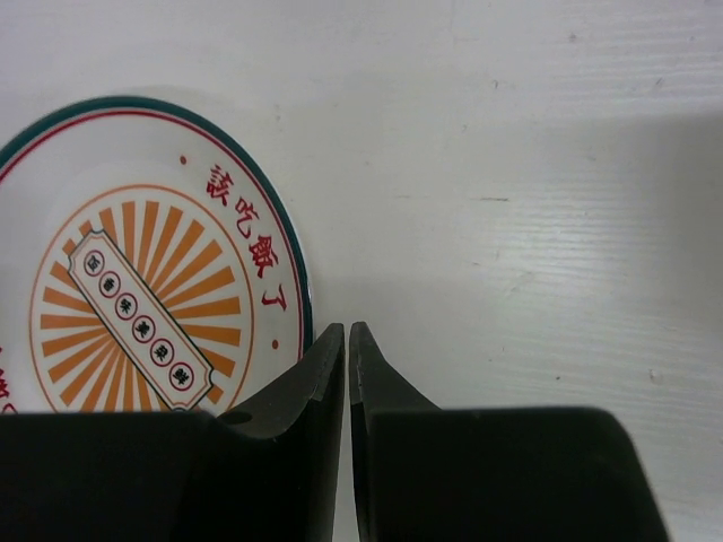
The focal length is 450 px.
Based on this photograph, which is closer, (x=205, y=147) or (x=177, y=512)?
(x=177, y=512)

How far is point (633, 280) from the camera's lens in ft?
0.49

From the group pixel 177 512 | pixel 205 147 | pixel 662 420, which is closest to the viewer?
pixel 177 512

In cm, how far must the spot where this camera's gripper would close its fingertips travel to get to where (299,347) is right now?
2.7

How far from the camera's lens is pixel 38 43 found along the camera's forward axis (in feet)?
0.72

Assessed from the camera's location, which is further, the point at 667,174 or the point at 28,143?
the point at 28,143

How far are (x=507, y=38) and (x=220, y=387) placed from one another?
17.1cm

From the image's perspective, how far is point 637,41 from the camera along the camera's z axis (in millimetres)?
153

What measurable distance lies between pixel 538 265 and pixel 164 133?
0.16 meters

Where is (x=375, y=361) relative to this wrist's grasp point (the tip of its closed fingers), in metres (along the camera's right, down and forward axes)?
(0.008, 0.001, -0.044)

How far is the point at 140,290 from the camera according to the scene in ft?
0.60

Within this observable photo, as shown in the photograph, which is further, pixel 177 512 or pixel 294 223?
pixel 294 223

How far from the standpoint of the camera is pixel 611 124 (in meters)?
0.15

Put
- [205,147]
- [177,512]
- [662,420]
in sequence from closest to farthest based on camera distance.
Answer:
[177,512]
[662,420]
[205,147]

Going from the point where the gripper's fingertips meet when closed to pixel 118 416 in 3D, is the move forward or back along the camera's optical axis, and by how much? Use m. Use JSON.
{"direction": "back", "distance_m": 0.115}

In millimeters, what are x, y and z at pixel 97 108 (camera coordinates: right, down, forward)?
(-113, -70, 188)

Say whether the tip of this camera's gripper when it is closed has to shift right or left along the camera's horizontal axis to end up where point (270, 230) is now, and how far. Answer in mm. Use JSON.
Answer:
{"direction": "left", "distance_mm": 30}

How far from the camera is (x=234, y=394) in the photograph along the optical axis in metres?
0.17

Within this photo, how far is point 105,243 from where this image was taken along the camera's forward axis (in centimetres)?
18.8

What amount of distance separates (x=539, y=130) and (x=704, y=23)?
62mm

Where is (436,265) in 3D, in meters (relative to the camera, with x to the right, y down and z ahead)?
(0.027, -0.003, 0.167)

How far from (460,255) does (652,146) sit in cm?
7.4

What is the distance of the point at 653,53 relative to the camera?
0.498 feet

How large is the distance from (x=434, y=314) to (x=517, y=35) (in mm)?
108

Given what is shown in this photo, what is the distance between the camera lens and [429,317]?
0.546 ft

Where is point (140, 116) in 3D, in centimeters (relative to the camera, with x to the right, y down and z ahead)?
(-9.3, -6.6, 18.5)

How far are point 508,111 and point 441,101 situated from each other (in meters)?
0.03
